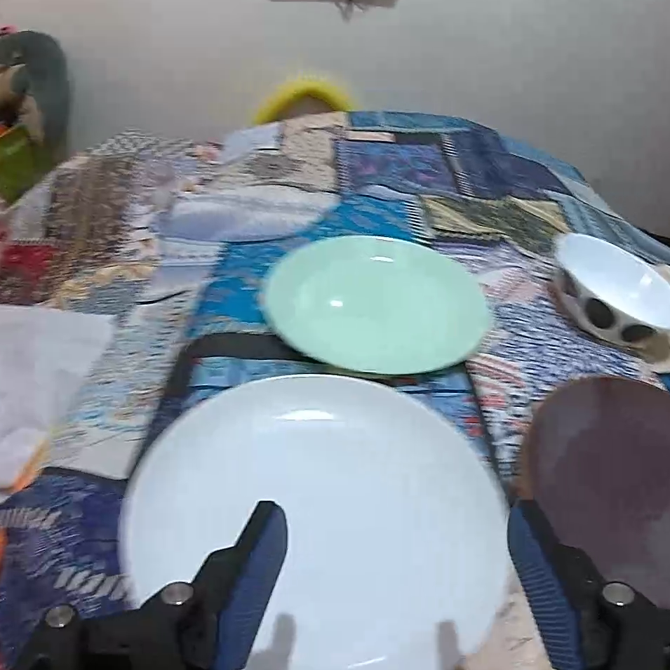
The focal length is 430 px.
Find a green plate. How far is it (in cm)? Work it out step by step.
Location: (378, 311)
Endpoints: (259, 289), (491, 322)
Span in pixels = √((491 - 259)² + (322 - 289)²) = 234 px
True span ≈ 18.7 cm
Distance from the camera = focal length × true span / span in pixels = 430 × 18.7 / 234 = 34.4 cm
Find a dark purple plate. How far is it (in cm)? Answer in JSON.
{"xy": [645, 487], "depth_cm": 24.0}
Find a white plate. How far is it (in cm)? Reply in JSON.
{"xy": [322, 543], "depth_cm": 20.8}
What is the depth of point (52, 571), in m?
0.169
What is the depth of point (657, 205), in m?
1.774
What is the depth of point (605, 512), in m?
0.226
